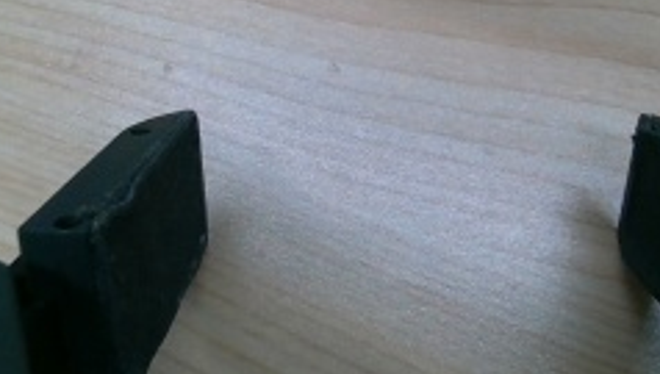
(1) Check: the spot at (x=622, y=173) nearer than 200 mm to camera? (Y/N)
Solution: Y
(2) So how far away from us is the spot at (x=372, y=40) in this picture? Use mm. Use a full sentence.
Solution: The distance between the lens and the spot at (x=372, y=40) is 121 mm.
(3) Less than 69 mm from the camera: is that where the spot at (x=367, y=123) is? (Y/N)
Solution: N
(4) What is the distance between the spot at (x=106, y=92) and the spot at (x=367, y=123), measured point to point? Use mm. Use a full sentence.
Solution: The actual distance between the spot at (x=106, y=92) and the spot at (x=367, y=123) is close to 51 mm.
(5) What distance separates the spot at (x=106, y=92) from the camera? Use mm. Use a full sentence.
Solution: The camera sees the spot at (x=106, y=92) at a depth of 119 mm.
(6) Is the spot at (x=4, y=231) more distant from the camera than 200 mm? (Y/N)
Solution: N
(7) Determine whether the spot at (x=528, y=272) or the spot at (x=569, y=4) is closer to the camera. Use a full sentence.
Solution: Checking the spot at (x=528, y=272) against the spot at (x=569, y=4), the one with less depth is the spot at (x=528, y=272).
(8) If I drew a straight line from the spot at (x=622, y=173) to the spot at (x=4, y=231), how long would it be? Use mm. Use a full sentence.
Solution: A string stretched from the spot at (x=622, y=173) to the spot at (x=4, y=231) would measure 111 mm.
